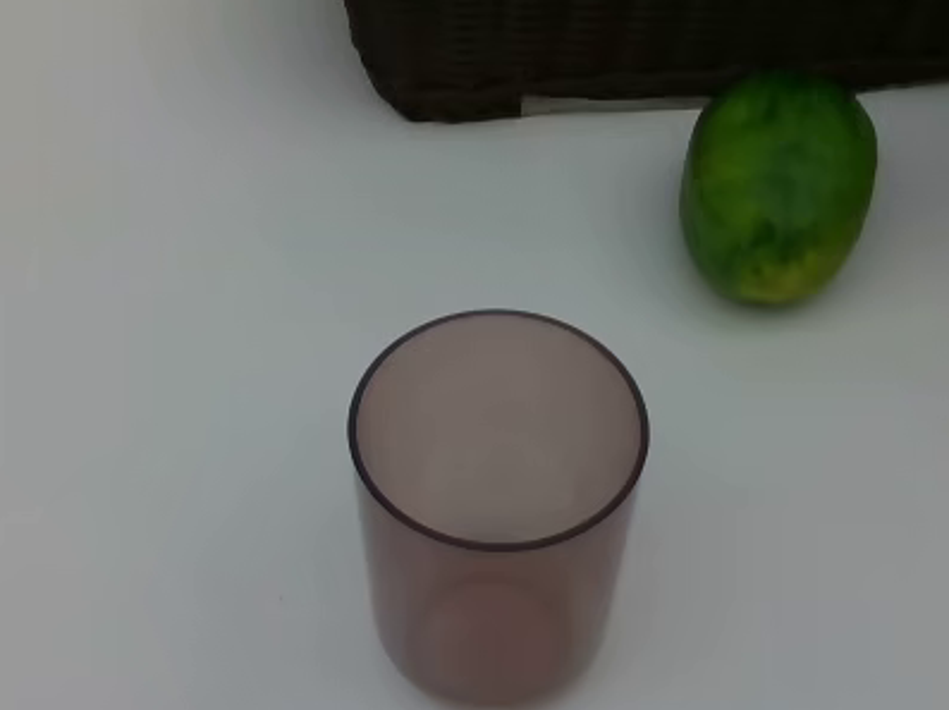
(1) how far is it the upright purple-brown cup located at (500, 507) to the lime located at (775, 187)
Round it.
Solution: About 6in apart.
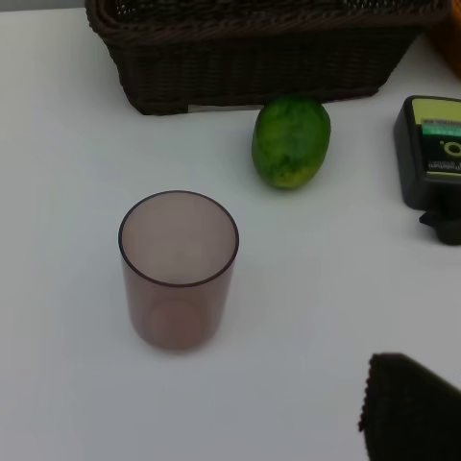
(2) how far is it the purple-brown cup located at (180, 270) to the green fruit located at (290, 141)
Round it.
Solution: About 6in apart.
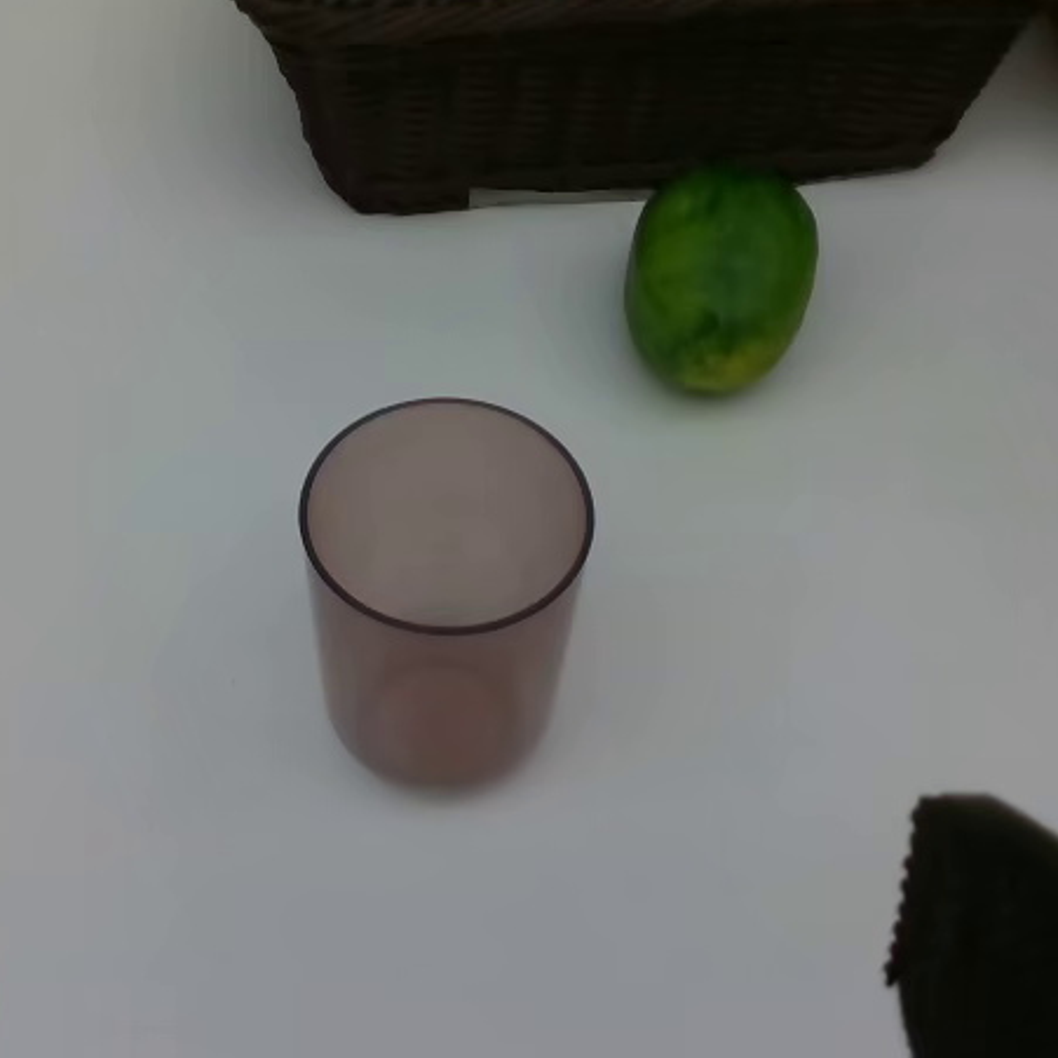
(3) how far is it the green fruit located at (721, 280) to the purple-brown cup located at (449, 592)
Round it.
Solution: About 6in apart.
